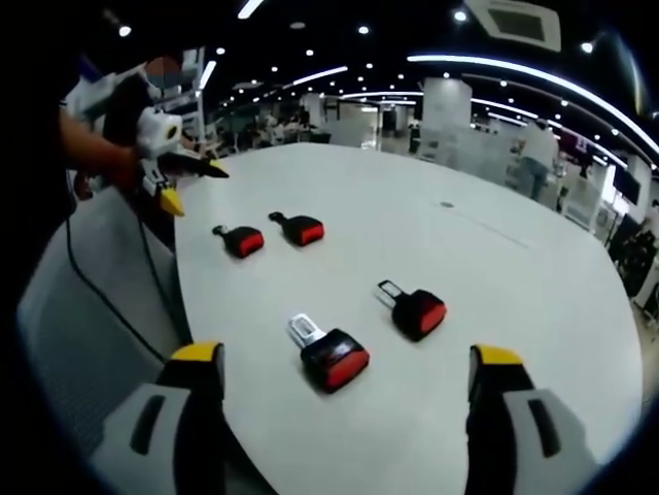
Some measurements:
Point column 389, row 143 is it farther from camera than point column 413, row 398? Write 1 for yes and 0 for no.
1
What is the distance between the camera and point column 365, row 100? A rough figure will do.
533cm
point column 279, row 194 or point column 306, row 281 nearer to camera
point column 306, row 281
